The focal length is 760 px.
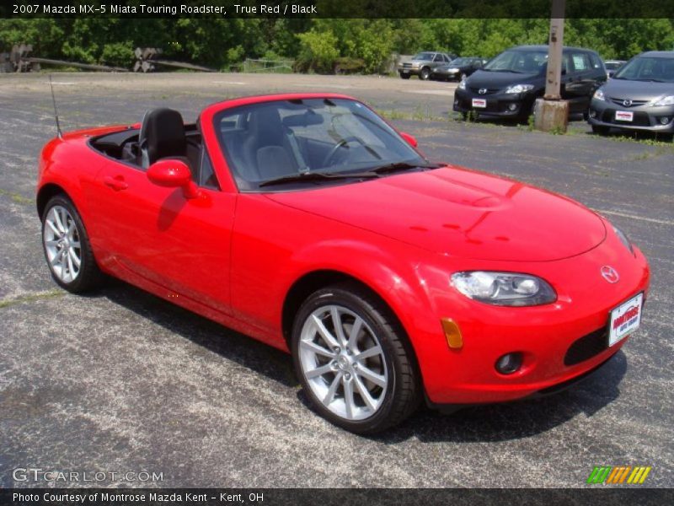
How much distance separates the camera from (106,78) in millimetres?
30047

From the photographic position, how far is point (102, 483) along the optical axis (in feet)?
9.80

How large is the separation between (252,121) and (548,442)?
2.24 metres

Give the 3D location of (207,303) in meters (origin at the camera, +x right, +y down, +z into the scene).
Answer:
(-0.67, 0.26, 3.96)

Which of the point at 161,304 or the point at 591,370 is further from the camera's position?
the point at 161,304

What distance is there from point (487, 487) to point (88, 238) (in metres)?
2.99

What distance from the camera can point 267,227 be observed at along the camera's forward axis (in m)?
3.55

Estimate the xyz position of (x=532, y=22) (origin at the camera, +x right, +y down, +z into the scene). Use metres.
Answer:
(16.26, -19.21, 63.69)

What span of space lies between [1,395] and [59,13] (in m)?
49.3

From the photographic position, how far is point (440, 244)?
124 inches

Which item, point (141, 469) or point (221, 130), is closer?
point (141, 469)

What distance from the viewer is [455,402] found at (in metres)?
3.07

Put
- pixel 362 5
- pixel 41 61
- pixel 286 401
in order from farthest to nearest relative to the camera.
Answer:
pixel 362 5, pixel 41 61, pixel 286 401

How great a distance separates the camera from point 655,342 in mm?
4336

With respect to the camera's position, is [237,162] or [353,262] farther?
[237,162]

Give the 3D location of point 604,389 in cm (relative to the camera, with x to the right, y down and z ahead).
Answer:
(133, 68, 380)

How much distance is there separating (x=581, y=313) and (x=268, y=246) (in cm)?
140

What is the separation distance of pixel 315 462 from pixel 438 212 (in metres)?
1.25

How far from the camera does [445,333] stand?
295cm

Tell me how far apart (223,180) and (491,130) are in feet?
37.1

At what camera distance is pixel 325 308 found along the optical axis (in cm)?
332

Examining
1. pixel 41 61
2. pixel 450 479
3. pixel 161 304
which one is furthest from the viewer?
pixel 41 61

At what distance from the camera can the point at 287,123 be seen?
13.9 feet
